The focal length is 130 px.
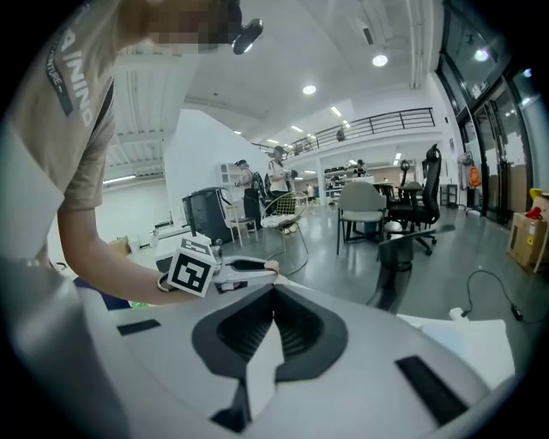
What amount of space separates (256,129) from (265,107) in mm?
1787

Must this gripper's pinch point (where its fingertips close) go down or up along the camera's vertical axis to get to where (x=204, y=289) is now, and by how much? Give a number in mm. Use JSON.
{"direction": "down", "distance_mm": 53}

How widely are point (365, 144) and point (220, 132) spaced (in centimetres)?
509.5

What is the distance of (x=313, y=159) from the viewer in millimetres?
5451

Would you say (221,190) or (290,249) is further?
(221,190)

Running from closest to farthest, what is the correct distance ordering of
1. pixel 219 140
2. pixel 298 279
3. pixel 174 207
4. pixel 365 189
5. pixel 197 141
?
pixel 365 189
pixel 298 279
pixel 174 207
pixel 197 141
pixel 219 140

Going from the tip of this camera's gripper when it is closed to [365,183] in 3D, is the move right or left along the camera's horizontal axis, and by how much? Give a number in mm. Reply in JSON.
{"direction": "right", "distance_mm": 752}

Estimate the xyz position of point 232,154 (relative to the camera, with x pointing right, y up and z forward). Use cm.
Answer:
(-127.0, 190.8, 346.8)

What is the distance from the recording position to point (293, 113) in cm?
554.1

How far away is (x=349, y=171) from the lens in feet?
15.880

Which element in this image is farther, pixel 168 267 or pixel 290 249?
pixel 290 249

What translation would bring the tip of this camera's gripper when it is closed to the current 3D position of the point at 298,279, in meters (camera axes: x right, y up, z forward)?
(0.213, -0.494, 0.997)

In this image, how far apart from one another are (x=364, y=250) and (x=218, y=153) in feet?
12.718

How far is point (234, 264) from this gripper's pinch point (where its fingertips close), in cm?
18.9

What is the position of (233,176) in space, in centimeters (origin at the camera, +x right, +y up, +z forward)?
(-121.5, 124.8, 351.1)

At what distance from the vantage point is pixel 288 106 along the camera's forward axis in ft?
16.719

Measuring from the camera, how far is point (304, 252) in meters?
1.631

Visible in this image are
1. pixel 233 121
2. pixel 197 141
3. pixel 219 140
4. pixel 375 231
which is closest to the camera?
pixel 375 231

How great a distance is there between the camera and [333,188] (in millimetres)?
5541

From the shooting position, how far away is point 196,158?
8.833 feet

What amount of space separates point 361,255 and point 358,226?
876 millimetres

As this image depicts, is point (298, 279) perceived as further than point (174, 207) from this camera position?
No

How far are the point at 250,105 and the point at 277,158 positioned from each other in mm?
5296

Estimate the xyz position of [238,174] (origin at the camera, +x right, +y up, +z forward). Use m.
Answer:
(-1.092, 1.327, 3.605)

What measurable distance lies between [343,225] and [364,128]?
525.7 centimetres

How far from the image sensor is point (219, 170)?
3211 millimetres

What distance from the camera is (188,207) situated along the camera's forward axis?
7.374 ft
